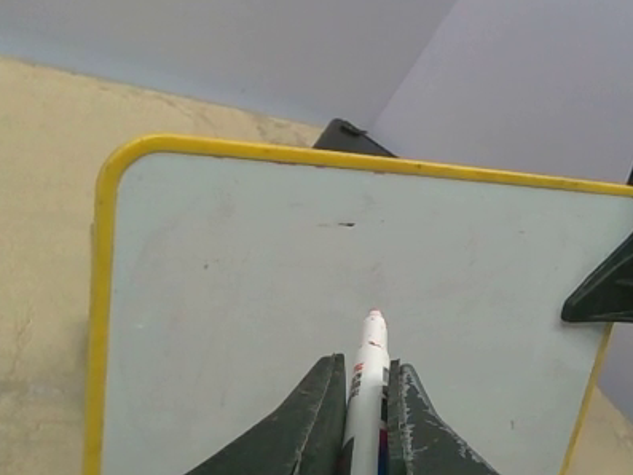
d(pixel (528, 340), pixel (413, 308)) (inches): 3.5
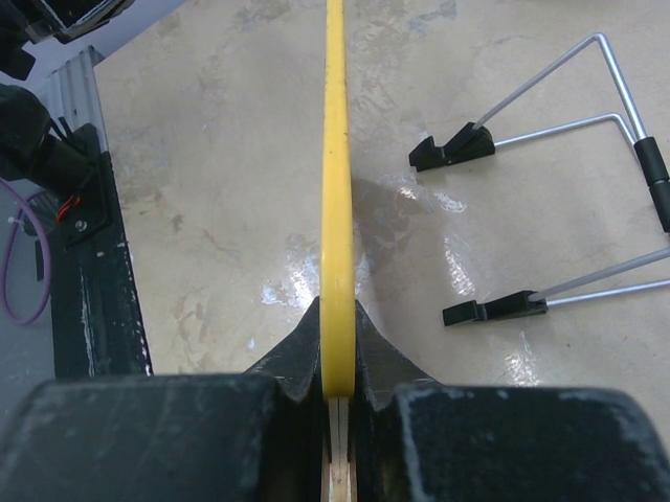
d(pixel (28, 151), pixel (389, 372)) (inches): 20.7
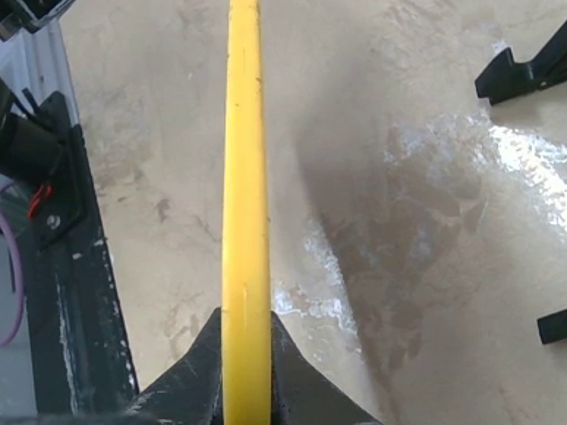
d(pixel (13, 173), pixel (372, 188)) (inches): 14.9
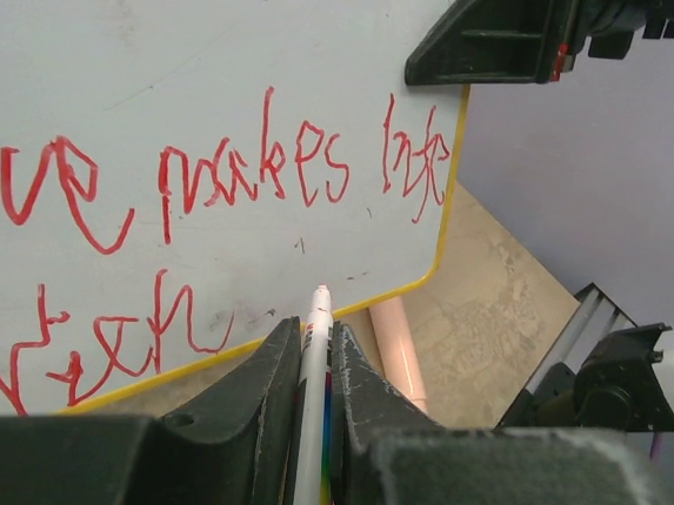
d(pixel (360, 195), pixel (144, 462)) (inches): 8.8
